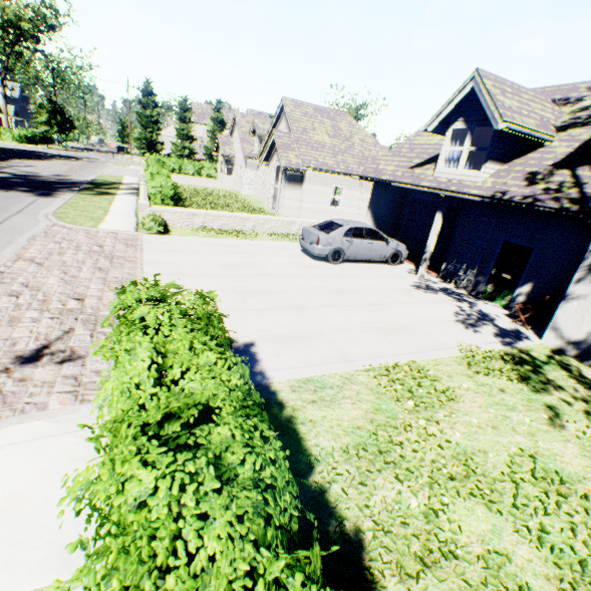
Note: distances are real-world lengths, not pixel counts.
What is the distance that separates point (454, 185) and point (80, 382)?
12.1m

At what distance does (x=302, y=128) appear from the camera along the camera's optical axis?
75.6 ft

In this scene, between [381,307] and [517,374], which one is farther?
[381,307]

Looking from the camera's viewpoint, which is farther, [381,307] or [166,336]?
[381,307]

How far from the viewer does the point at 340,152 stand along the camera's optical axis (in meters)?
23.5

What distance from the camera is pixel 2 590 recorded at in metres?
2.46

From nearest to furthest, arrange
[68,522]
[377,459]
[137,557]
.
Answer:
[137,557], [68,522], [377,459]

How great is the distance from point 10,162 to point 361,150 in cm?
2965

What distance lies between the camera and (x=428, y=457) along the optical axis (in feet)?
14.6

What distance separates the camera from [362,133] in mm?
25752

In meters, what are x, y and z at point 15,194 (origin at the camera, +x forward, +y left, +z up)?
(16.48, 14.08, 5.08)

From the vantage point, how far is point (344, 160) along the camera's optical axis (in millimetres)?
23191

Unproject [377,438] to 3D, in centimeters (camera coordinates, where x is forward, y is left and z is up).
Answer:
(457, -119, -208)

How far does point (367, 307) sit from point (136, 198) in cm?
1741

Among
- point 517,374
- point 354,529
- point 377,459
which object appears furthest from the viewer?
point 517,374

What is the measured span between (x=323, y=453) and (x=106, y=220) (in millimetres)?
13860

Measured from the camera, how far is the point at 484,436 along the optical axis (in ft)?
16.3

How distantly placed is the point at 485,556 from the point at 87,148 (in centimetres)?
8865

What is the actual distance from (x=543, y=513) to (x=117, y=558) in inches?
187

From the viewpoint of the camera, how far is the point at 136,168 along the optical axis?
40.9m

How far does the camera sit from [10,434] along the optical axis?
12.2 feet

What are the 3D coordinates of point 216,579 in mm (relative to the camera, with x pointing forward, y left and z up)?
(1451, 366, -1316)

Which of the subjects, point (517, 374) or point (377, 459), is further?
point (517, 374)
